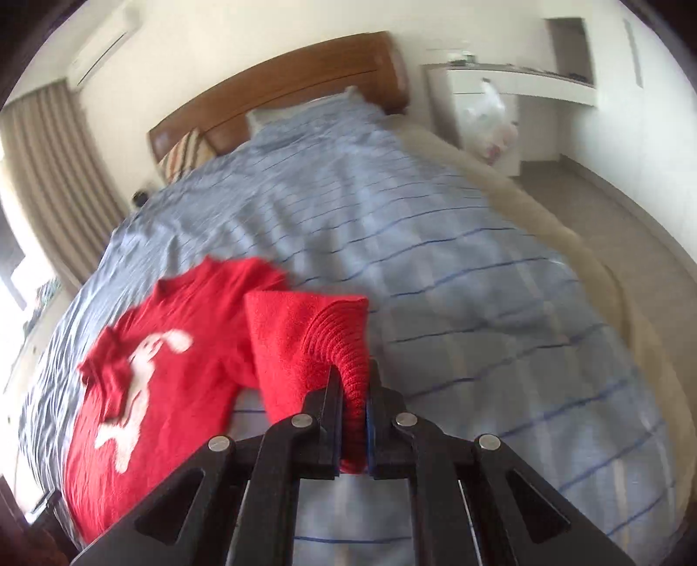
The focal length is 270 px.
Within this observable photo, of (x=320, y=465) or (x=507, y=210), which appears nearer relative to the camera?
(x=320, y=465)

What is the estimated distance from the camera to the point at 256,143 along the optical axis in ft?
3.744

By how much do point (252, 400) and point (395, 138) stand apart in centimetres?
74.0

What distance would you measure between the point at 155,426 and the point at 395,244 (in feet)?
1.080

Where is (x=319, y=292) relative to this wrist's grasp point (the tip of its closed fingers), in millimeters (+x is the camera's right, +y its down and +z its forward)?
(-36, -43, 154)

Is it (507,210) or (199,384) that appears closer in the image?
(199,384)

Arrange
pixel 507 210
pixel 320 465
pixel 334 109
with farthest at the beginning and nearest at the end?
pixel 334 109 → pixel 507 210 → pixel 320 465

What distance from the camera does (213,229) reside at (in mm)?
536

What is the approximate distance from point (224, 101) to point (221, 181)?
83.3 centimetres

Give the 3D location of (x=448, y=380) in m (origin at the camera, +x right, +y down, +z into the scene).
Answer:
(0.069, 0.059, 0.179)

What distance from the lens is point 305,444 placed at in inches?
2.65

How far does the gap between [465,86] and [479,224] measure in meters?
1.307

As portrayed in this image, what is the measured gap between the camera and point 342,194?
447 millimetres

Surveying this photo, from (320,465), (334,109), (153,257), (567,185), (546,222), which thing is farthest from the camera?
(567,185)

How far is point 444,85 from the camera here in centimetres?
105.7

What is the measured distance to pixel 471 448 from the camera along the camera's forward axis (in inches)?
2.46

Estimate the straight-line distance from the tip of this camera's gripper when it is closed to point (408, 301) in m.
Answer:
0.127

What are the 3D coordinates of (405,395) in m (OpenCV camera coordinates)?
(0.038, 0.069, 0.182)

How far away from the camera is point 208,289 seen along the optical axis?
34.1 centimetres

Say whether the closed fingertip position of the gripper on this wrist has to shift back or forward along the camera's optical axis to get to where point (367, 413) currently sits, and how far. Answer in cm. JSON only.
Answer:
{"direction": "back", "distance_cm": 5.0}

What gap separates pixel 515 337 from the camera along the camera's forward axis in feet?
0.592

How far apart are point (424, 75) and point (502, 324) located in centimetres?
184.9

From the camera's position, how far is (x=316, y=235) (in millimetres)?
359

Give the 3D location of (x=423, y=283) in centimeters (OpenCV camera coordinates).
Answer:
(6.7, -1.5, 24.6)

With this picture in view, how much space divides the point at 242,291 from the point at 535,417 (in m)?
0.322

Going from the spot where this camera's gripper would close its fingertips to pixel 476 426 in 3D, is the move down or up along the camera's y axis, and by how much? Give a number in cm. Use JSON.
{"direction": "down", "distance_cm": 4.7}

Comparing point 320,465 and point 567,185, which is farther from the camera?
point 567,185
